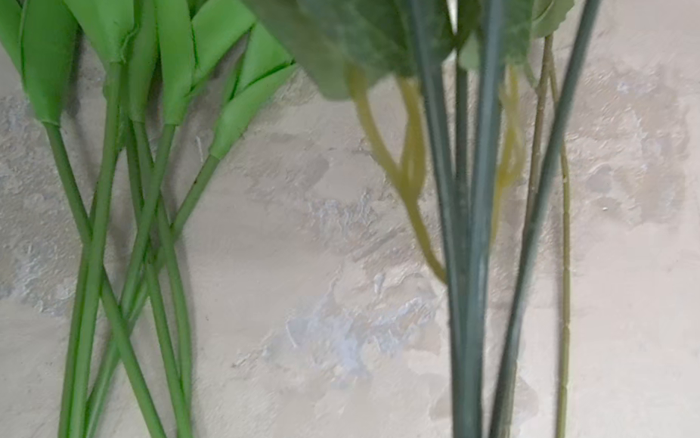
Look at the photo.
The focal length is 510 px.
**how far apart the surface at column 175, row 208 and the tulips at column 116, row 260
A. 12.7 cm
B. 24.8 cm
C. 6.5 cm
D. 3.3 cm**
D

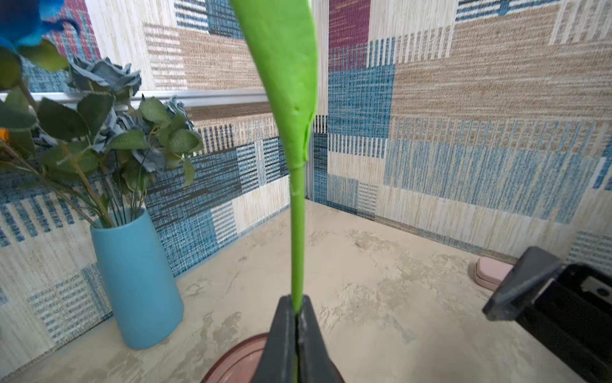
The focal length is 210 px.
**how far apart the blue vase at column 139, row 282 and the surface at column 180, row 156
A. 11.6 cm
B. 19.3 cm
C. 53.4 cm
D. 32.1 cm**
B

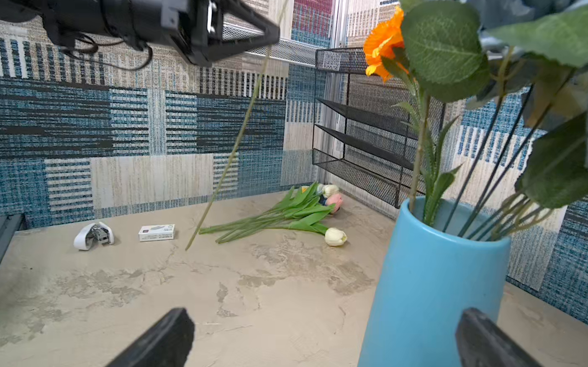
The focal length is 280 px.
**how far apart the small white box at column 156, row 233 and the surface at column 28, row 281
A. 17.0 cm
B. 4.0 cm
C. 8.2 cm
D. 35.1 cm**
A

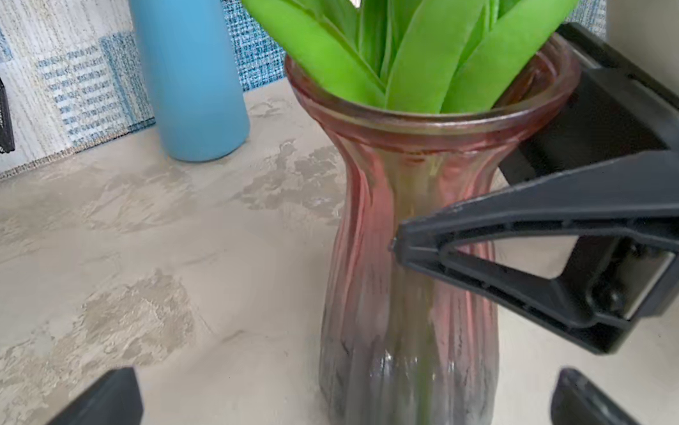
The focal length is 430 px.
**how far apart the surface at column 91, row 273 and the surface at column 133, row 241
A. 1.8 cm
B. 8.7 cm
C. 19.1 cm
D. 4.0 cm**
D

